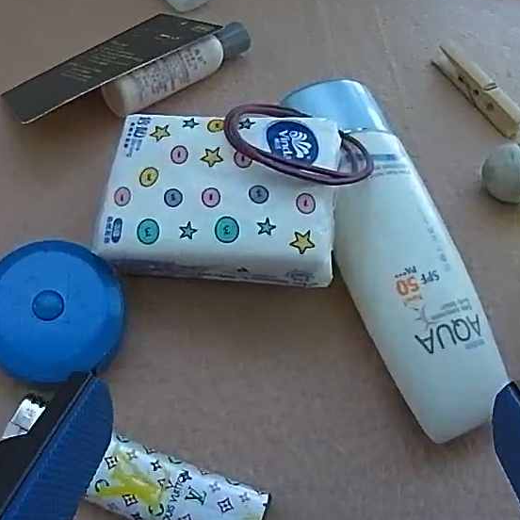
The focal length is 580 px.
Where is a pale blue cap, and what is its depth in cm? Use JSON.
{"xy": [349, 104], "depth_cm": 22.6}
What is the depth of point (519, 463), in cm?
9.7
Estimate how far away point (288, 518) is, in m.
0.163
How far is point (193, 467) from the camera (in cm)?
15.7
